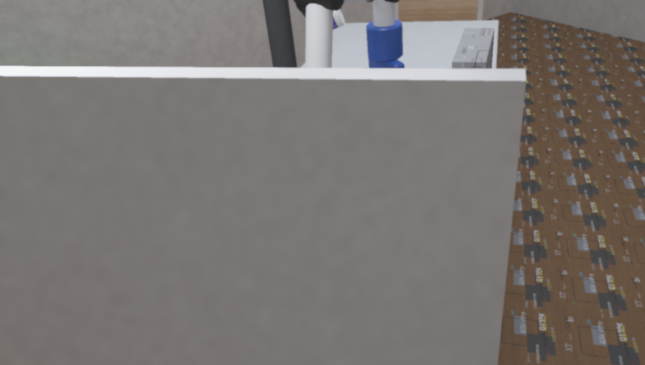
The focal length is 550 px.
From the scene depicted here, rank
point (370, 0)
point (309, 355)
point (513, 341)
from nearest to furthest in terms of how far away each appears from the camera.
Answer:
point (309, 355), point (370, 0), point (513, 341)

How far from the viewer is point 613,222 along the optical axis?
2115 mm

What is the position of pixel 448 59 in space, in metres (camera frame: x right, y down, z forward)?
(0.413, -0.403, 1.799)

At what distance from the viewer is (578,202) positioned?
7.367 feet

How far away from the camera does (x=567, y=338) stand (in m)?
1.666

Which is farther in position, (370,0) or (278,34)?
(370,0)

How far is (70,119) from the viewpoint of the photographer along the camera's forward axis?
17.65 inches

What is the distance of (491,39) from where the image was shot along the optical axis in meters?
1.070

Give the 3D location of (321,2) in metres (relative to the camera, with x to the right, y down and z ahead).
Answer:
(-0.002, -0.271, 0.826)

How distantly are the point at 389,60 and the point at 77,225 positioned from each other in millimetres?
735

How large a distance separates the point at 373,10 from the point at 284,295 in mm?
734

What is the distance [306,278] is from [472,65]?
649 millimetres

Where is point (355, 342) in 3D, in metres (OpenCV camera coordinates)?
(0.030, 0.145, 0.496)

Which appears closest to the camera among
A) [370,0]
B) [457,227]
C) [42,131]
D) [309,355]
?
[457,227]

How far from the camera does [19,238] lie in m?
0.552

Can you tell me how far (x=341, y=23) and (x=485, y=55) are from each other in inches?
18.96

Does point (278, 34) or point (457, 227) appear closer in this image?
point (457, 227)

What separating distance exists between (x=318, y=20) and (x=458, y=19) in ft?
6.045

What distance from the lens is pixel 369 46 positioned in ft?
3.592

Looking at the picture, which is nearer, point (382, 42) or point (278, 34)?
point (278, 34)

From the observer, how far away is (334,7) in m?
0.833

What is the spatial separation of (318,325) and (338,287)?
55 millimetres

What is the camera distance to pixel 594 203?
2.230 metres
